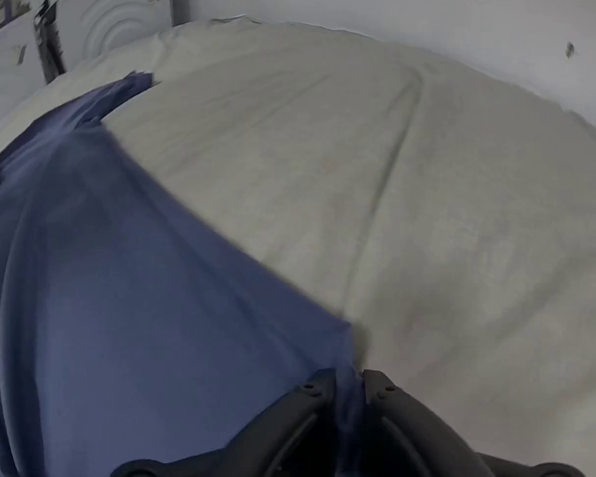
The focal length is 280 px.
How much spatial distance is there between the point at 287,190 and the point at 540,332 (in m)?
0.176

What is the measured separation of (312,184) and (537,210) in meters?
0.180

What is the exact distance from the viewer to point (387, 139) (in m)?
0.215

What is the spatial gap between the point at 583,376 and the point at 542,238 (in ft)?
0.338

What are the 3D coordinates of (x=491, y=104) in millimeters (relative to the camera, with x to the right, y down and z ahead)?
(275, -207, 311)

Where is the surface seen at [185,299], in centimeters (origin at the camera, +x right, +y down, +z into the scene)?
(-5.9, 3.0, 13.6)

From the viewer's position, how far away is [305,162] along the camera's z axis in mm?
198

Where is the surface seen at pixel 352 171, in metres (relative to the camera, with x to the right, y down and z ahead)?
(0.037, -0.047, 0.189)

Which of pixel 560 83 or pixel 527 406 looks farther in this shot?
pixel 560 83

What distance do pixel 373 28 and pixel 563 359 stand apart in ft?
3.159

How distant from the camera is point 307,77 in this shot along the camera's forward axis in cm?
32.6

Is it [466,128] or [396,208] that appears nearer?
[396,208]

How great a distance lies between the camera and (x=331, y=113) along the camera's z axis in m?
0.250

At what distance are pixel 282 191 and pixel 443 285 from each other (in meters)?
0.112

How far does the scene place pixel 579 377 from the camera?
8.3 cm

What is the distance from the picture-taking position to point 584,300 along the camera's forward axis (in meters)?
0.110

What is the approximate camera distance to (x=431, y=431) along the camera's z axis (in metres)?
0.054

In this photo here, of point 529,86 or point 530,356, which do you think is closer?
point 530,356

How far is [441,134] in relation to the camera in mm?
223

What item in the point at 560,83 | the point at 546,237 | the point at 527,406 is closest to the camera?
the point at 527,406

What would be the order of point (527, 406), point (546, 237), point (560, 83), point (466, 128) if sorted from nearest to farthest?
point (527, 406)
point (546, 237)
point (466, 128)
point (560, 83)

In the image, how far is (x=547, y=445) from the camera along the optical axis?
0.068 metres

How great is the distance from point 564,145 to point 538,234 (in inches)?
10.48
